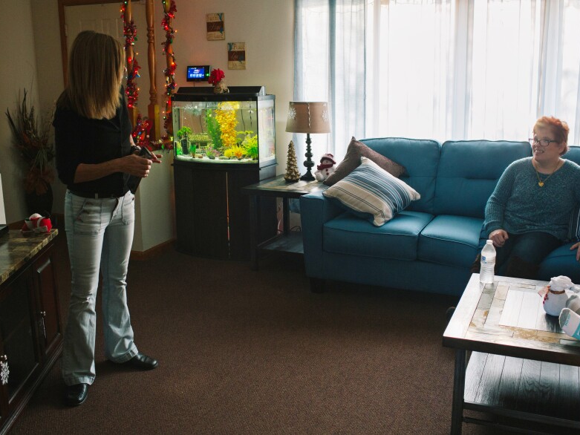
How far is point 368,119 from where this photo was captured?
463cm

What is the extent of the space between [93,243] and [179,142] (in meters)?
2.35

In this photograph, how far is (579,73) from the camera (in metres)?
3.97

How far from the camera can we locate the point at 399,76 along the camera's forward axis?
4453mm

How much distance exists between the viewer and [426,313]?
141 inches

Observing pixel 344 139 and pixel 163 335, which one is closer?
pixel 163 335

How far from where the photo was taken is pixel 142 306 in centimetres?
375

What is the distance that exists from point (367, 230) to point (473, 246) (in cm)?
62

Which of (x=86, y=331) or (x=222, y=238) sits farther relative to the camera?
(x=222, y=238)

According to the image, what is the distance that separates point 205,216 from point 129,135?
203 centimetres

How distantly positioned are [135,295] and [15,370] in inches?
57.8

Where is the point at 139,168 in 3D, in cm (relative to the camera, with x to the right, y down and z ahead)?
(-62, -21, 255)

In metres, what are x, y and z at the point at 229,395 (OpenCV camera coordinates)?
(-0.27, 0.78, 2.68)

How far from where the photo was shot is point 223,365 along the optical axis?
2967 millimetres

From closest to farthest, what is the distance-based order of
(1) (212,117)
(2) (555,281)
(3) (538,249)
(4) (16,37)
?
(2) (555,281) → (3) (538,249) → (1) (212,117) → (4) (16,37)

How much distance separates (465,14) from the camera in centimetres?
419

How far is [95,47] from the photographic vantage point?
7.94ft

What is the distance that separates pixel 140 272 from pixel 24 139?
1.88 metres

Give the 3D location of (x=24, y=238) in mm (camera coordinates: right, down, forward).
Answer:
(-1192, 95, 2759)

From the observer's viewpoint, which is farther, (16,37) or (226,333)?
(16,37)

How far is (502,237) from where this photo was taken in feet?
10.8

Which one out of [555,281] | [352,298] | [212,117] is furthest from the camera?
[212,117]

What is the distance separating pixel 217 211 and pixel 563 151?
8.14 ft
